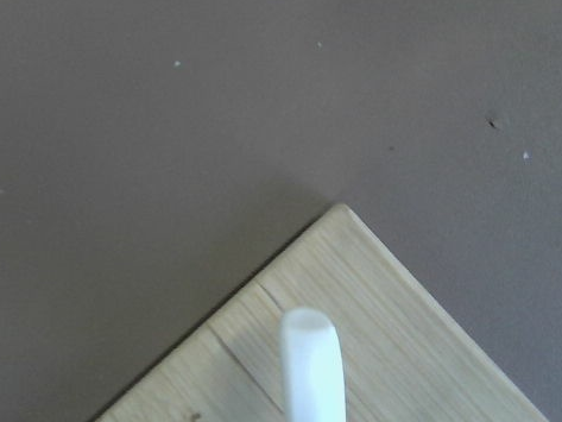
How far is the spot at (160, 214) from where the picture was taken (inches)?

8.3

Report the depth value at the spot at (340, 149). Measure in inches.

8.3

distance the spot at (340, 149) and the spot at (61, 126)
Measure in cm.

11.2

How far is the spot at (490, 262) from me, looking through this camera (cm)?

20.4

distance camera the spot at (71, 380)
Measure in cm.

20.7

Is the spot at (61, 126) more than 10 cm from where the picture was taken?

yes

